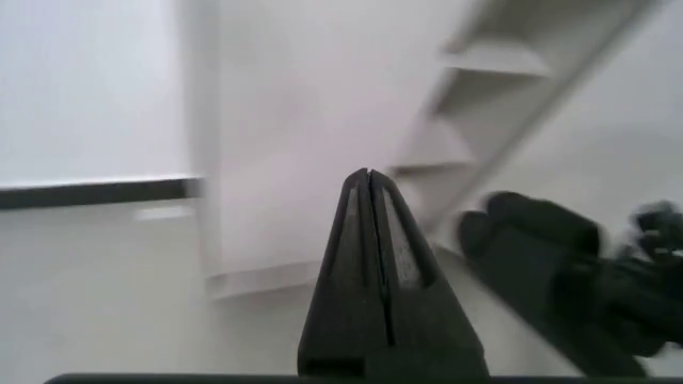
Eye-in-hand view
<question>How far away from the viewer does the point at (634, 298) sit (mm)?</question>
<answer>326 millimeters or so.</answer>
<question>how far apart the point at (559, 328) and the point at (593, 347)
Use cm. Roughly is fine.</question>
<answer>The distance is about 3 centimeters.</answer>
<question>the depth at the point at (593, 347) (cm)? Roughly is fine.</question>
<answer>Close to 33 centimeters.</answer>
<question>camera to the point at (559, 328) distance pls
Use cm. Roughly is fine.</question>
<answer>About 33 centimeters from the camera.</answer>
